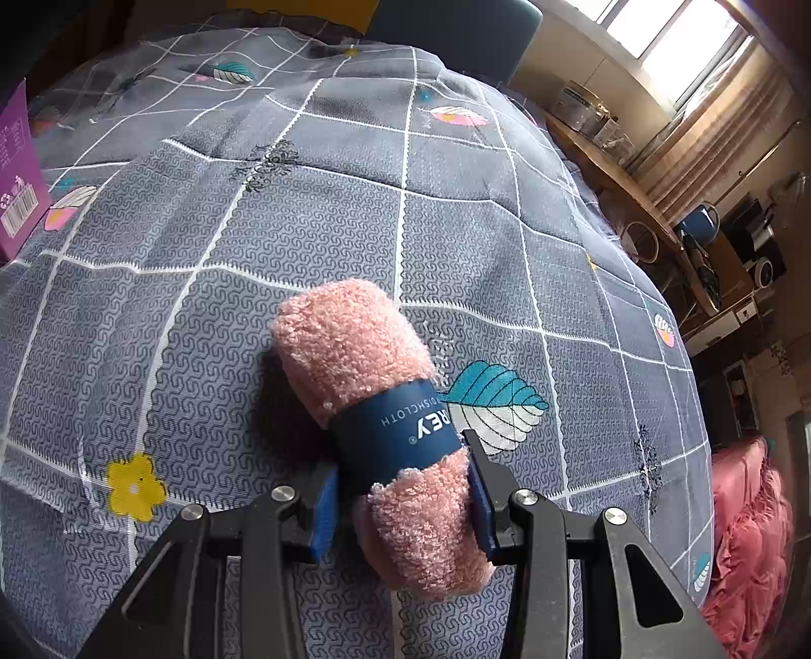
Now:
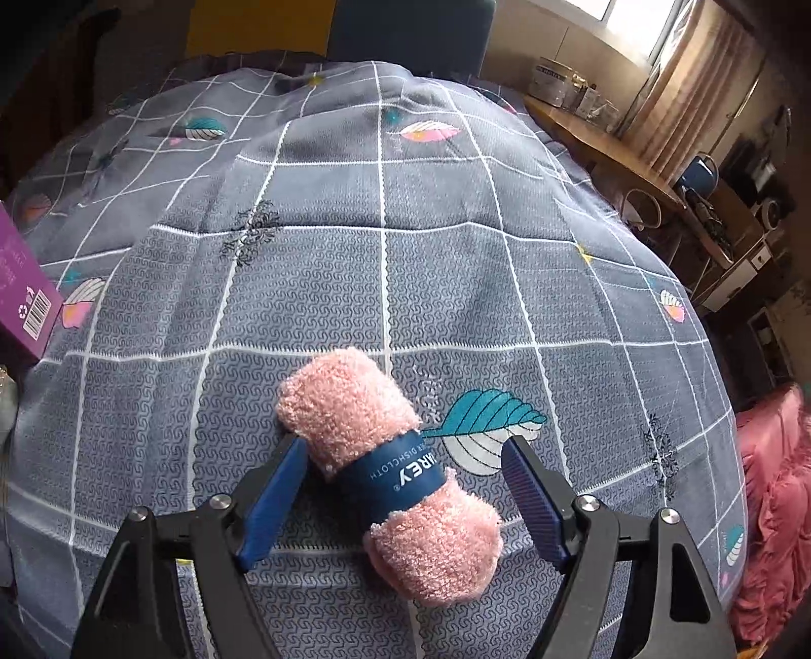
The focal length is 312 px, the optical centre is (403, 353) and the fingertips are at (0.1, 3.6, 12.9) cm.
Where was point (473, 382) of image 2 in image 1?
[482, 352]
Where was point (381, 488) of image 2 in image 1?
[392, 439]
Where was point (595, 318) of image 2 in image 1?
[597, 320]
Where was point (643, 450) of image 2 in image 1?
[633, 459]
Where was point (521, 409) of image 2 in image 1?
[525, 391]
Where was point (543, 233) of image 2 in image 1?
[555, 232]
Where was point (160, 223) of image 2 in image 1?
[174, 138]
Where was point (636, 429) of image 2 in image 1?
[627, 436]
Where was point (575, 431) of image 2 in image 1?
[573, 424]
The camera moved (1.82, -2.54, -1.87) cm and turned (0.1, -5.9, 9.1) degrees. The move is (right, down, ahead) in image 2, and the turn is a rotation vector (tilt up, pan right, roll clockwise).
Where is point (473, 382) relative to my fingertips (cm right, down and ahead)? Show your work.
Match in image 1: (482, 352)
Lens distortion: small
With the camera's turn undone = (482, 352) rotated by (-0.1, 5.9, -9.1) degrees = (516, 337)
Shift in y = 337 - 382 = -45 px
Pixels from centre = 337 - 353 = -16 px
Depth = (focal length × move down - pixels from centre × move ahead) / shift = (312 × (-2.54) - (-16) × (-1.87)) / (-45) = (-792.48 - 29.92) / (-45) = -822.4 / (-45) = 18.3 cm
Right of the camera = (x - centre x) × depth / focal length = (473 - 403) × 18.3 / 312 = 4.1 cm
Down from the camera = (y - centre y) × depth / focal length = (382 - 353) × 18.3 / 312 = 1.7 cm
Offset = (right, down, depth) - fingertips = (4.1, 1.7, 18.3) - (0.1, 3.6, 12.9) = (4.0, -1.9, 5.4) cm
Between the fingers? no
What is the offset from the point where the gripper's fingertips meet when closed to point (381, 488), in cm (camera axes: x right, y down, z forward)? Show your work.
Match in image 1: (392, 439)
Lens distortion: small
With the camera's turn undone = (392, 439) rotated by (-0.1, 5.9, -9.1) degrees = (438, 438)
Shift in x = 438 - 381 = 57 px
Pixels from centre = 438 - 403 = 35 px
Depth = (focal length × move right - pixels from centre × move ahead) / shift = (312 × 1.82 - 35 × (-1.87)) / 57 = (567.84 - (-65.45)) / 57 = 633.29 / 57 = 11.1 cm
Right of the camera ≈ -0.8 cm
Down from the camera ≈ 5.1 cm
Offset = (right, down, depth) - fingertips = (-0.8, 5.1, 11.1) - (0.1, 3.6, 12.9) = (-0.9, 1.5, -1.8) cm
Between the fingers? yes
